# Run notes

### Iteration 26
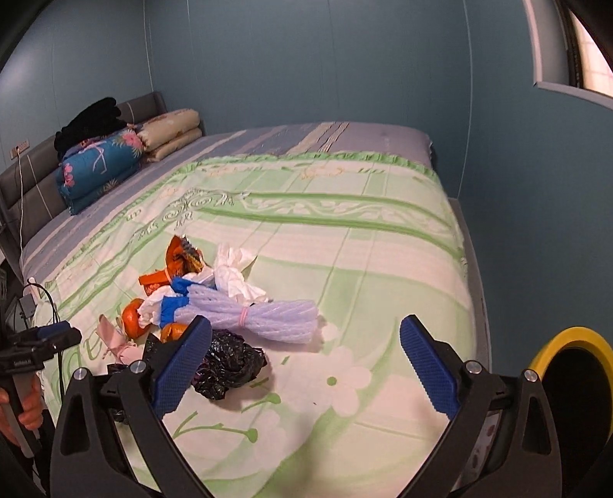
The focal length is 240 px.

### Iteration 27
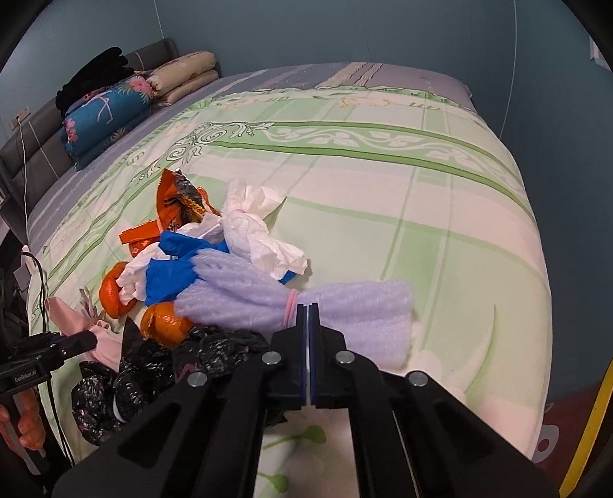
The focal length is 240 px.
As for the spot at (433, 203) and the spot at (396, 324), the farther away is the spot at (433, 203).
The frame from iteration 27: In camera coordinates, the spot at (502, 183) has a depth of 20.8 centimeters.
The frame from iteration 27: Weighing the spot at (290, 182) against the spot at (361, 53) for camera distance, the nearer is the spot at (290, 182).
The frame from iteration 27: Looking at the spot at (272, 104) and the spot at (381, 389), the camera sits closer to the spot at (381, 389).
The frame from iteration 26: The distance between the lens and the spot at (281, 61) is 124.9 centimeters.
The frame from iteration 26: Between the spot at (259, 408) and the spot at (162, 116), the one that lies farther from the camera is the spot at (162, 116).
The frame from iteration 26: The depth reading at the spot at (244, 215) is 48.0 centimeters.
